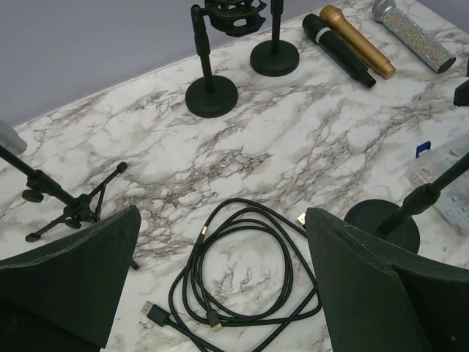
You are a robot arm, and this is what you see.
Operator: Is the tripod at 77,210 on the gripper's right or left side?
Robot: Left.
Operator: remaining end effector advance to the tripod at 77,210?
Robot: 0.151 m.
